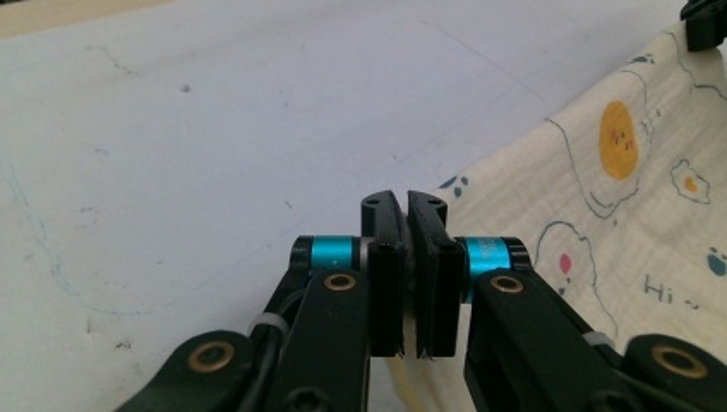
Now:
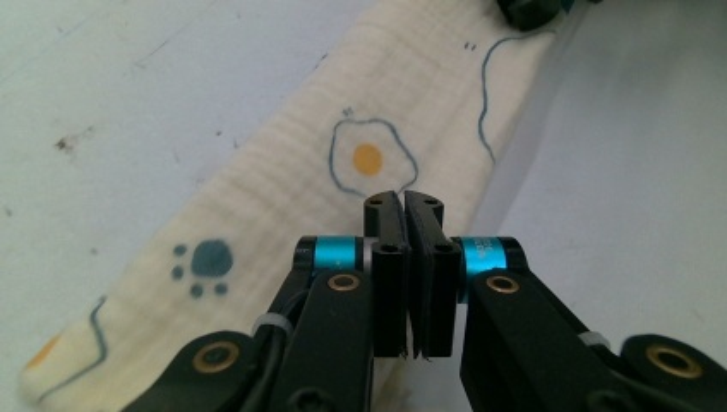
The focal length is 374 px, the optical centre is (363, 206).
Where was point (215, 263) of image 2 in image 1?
hidden
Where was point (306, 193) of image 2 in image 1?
hidden
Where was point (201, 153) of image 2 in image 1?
hidden
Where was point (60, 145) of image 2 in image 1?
hidden
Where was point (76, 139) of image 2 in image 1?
hidden
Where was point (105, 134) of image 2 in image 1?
hidden
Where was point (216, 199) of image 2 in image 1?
hidden
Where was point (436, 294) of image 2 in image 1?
on the gripper
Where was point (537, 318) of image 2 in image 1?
on the gripper
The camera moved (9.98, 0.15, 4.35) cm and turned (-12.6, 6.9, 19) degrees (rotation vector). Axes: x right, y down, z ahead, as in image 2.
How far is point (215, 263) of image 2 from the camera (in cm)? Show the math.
Same point in image 1: hidden, so can't triangulate
Estimated depth ≈ 9.6 cm
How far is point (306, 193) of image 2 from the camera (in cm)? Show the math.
Same point in image 1: hidden, so can't triangulate
Estimated depth ≈ 11.1 cm
